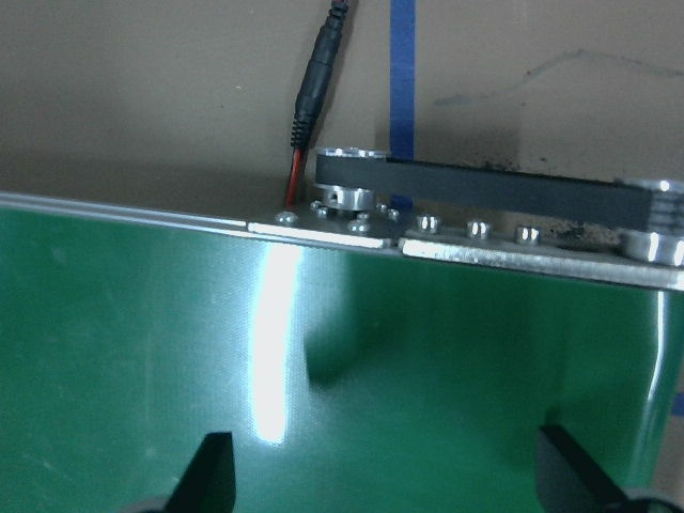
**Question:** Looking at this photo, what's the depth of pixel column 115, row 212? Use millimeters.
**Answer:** Close to 181 mm.

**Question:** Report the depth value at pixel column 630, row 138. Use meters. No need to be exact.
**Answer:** Maybe 0.18 m.

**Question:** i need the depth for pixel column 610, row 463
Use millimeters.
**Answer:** Around 145 mm.

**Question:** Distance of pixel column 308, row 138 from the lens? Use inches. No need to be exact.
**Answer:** I'd estimate 8 in.

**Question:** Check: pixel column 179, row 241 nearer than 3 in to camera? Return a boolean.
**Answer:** false

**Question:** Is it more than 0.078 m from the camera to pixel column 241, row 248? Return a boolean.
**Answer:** true

